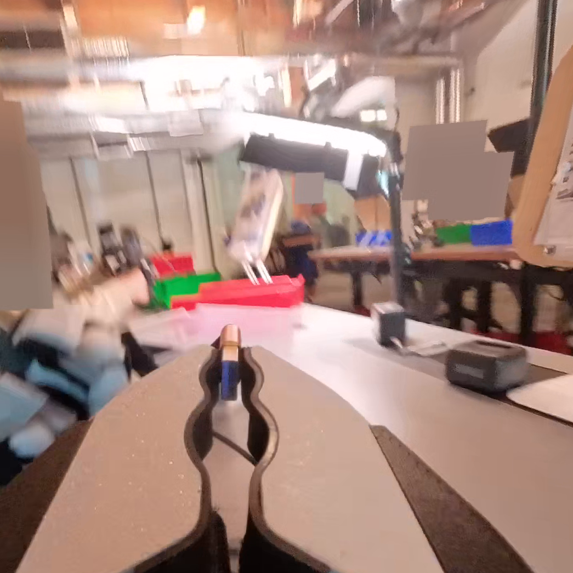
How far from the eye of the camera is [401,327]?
0.786 meters

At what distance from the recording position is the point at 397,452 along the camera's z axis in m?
0.087

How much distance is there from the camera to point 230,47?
5024 mm

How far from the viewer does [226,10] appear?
5.298 metres

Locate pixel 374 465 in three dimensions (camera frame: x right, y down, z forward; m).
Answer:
(0.017, 0.035, 0.082)

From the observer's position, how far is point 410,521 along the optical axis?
70 millimetres

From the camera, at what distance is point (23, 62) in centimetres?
409.3

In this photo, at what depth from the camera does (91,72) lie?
455.3 cm

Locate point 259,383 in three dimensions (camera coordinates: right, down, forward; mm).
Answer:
(-7, 25, 107)

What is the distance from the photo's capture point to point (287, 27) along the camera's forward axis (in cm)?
569.5

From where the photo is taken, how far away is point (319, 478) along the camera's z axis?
0.077 m
